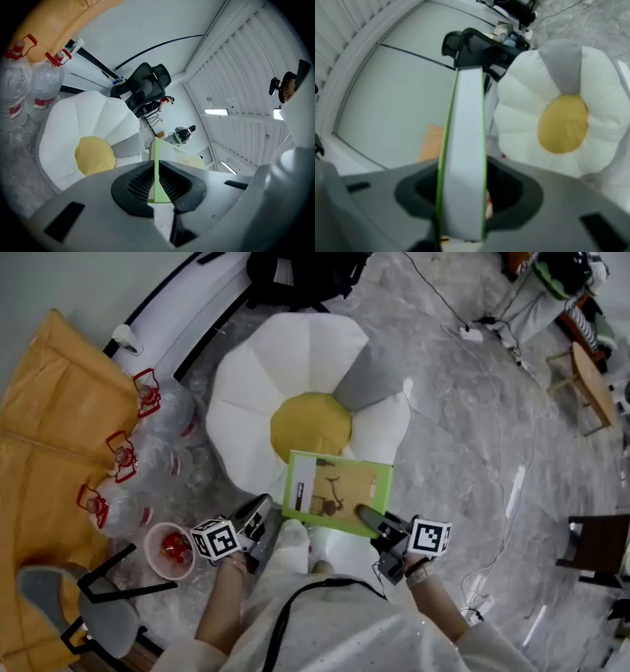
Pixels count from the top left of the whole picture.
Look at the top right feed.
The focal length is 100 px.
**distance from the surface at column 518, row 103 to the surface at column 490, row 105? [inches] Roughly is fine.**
24 in.

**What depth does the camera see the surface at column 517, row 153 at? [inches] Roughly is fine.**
24 in.

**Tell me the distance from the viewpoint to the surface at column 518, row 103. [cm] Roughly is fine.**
62 cm.

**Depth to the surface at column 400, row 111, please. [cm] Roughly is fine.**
110 cm.

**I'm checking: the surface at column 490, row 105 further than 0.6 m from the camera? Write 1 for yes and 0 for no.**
1

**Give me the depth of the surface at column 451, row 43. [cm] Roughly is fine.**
64 cm.

